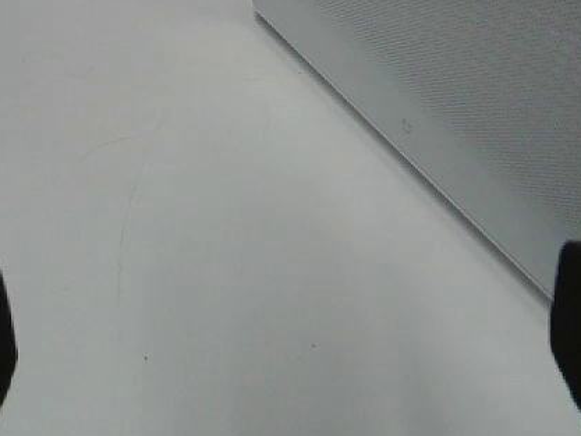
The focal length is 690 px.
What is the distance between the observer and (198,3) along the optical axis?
540 millimetres

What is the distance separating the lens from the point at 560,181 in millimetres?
343

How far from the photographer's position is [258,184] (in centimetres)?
44.3

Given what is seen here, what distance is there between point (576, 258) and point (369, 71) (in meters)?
0.34

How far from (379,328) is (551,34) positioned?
0.18m

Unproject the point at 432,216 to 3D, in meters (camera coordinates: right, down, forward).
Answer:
(0.089, -0.001, 0.435)

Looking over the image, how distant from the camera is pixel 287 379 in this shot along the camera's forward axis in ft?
1.23

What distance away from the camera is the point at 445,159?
41.9 cm

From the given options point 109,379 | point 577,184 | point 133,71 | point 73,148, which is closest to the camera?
point 577,184

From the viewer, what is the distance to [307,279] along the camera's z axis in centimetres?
40.7

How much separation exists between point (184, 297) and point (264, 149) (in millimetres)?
118

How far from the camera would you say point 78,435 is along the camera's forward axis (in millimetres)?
354

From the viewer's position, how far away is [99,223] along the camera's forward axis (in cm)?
42.1

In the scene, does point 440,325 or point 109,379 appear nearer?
point 109,379

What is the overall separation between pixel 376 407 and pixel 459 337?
6.2 centimetres

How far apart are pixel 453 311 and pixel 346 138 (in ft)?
0.45

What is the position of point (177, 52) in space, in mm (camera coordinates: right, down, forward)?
(-85, -125, 507)

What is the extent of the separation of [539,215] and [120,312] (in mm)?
234

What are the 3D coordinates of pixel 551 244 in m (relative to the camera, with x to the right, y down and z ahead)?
(0.139, 0.014, 0.374)

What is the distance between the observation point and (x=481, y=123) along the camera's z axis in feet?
1.22

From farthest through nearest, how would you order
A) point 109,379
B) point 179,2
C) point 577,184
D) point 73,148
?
1. point 179,2
2. point 73,148
3. point 109,379
4. point 577,184

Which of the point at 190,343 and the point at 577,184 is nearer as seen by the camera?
the point at 577,184

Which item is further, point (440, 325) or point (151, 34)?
point (151, 34)
